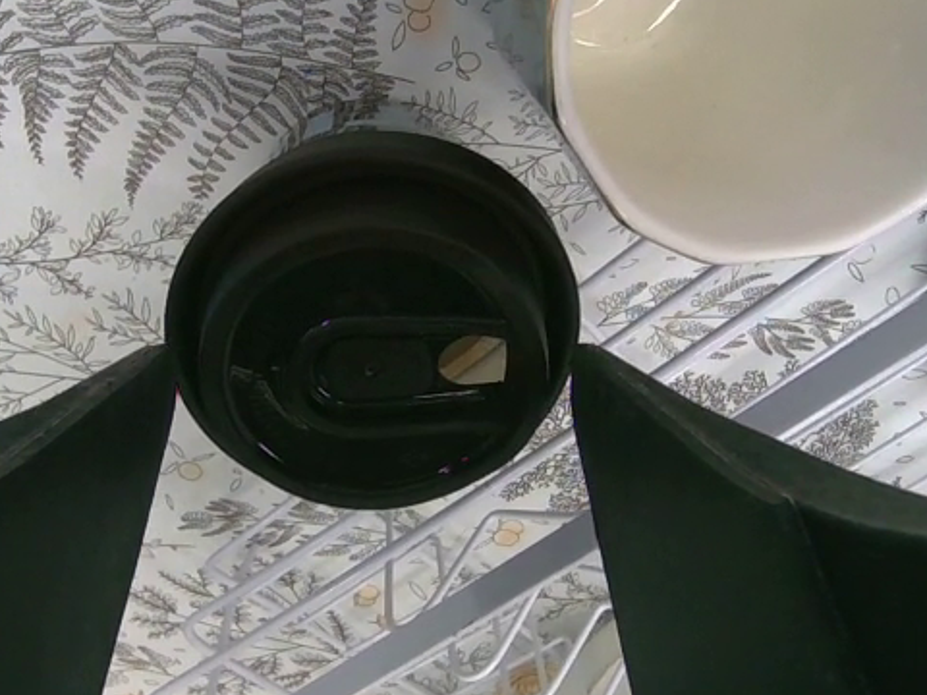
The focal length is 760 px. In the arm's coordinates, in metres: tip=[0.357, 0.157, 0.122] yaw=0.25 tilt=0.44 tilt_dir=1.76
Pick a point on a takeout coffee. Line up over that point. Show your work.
Takeout coffee: at (375, 257)
Going straight down, the gripper lands at: (370, 355)
Error right in the picture ≈ 0.000 m
Error up in the picture ≈ 0.021 m
Picture right, in the arm's axes = (cos(yaw), sin(yaw)) = (cos(0.25), sin(0.25)) = (0.969, 0.247)
Picture up, in the arm's axes = (-sin(yaw), cos(yaw)) = (-0.247, 0.969)
Move = error right × picture right + error up × picture up = 0.000 × (0.969, 0.247) + 0.021 × (-0.247, 0.969) = (-0.005, 0.020) m
Target = tip + move = (0.357, 0.157) + (-0.005, 0.020) = (0.352, 0.177) m
Length of the move = √((-0.005)² + 0.020²) = 0.021 m
Lined up to begin with (within 0.02 m)? 0.021 ≥ 0.02, so no
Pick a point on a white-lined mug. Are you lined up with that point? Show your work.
White-lined mug: at (785, 6)
Going straight down, the gripper lands at: (370, 355)
Error right in the picture ≈ 0.091 m
Error up in the picture ≈ 0.062 m
Picture right, in the arm's axes = (cos(yaw), sin(yaw)) = (cos(0.25), sin(0.25)) = (0.969, 0.247)
Picture up, in the arm's axes = (-sin(yaw), cos(yaw)) = (-0.247, 0.969)
Move = error right × picture right + error up × picture up = 0.091 × (0.969, 0.247) + 0.062 × (-0.247, 0.969) = (0.073, 0.083) m
Target = tip + move = (0.357, 0.157) + (0.073, 0.083) = (0.430, 0.240) m
Length of the move = √(0.073² + 0.083²) = 0.111 m
Lined up (within 0.02 m)? 0.111 ≥ 0.02, so no
